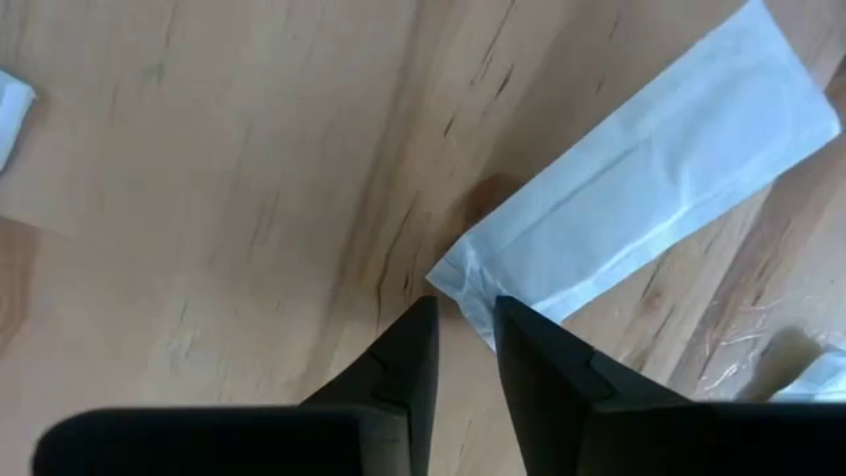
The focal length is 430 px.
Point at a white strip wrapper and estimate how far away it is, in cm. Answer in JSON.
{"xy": [648, 172], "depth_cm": 10.0}
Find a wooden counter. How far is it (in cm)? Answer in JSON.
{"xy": [198, 159], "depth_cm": 10.1}
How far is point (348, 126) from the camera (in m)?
0.101
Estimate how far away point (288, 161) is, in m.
0.102
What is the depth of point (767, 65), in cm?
9.8
